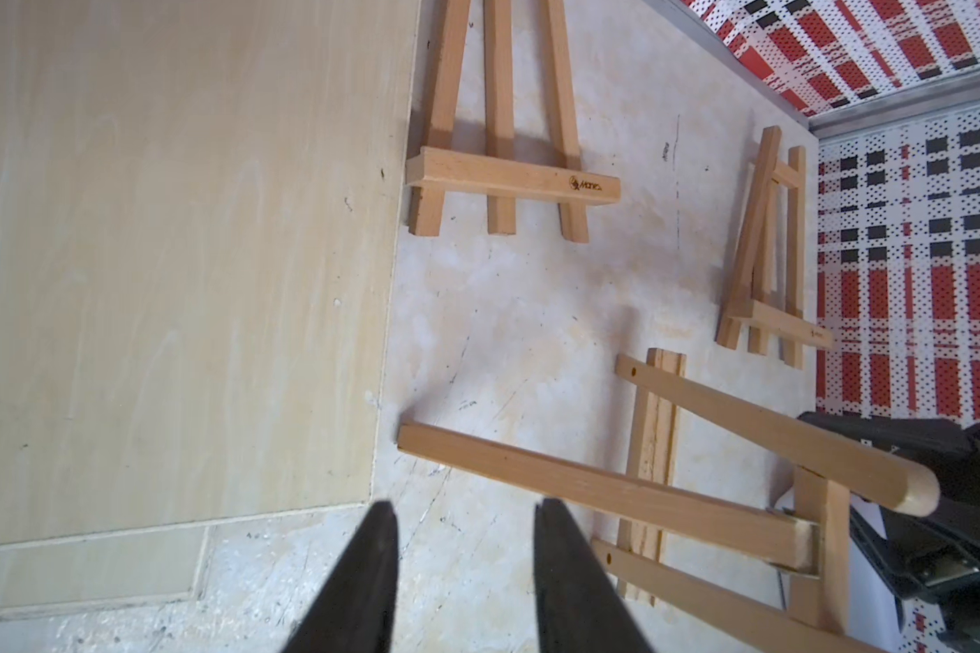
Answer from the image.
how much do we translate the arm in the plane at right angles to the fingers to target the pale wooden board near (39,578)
Left by 19.8 cm, down by 13.4 cm
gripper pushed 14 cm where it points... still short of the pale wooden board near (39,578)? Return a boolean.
False
